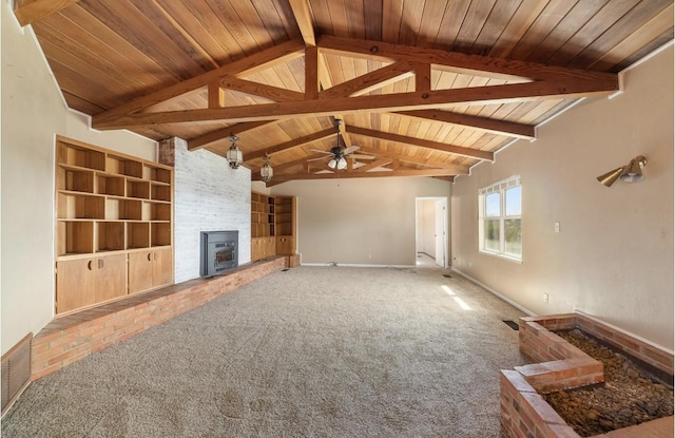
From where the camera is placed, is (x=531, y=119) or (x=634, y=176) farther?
(x=531, y=119)

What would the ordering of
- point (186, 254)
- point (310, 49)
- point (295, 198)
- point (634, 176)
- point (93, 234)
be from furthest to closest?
point (295, 198)
point (186, 254)
point (93, 234)
point (310, 49)
point (634, 176)

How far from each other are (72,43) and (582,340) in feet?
18.0

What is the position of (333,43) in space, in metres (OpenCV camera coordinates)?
(-0.04, -1.79, 2.58)

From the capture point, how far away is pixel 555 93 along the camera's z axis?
229cm

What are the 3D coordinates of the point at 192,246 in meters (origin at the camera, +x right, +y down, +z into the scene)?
(-2.69, 0.51, 4.70)

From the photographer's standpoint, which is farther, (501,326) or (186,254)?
(186,254)

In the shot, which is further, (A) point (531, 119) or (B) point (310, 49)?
(A) point (531, 119)

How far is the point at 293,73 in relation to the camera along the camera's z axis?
320 centimetres

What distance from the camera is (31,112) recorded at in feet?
7.23

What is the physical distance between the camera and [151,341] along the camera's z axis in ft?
9.43

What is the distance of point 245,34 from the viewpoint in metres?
2.48

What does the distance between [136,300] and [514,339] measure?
469 centimetres

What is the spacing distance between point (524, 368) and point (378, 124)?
420 centimetres

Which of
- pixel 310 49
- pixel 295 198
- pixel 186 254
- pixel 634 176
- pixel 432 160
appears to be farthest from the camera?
pixel 295 198

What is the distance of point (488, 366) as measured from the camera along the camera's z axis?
92.1 inches

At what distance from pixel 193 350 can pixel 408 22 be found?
379 centimetres

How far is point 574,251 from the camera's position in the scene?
111 inches

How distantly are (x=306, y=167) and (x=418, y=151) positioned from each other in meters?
3.10

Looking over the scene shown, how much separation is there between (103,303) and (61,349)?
87cm

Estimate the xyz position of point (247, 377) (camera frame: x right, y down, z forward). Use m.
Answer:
(-0.78, 1.38, 2.20)

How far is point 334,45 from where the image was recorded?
8.48ft

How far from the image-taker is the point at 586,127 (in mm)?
2635
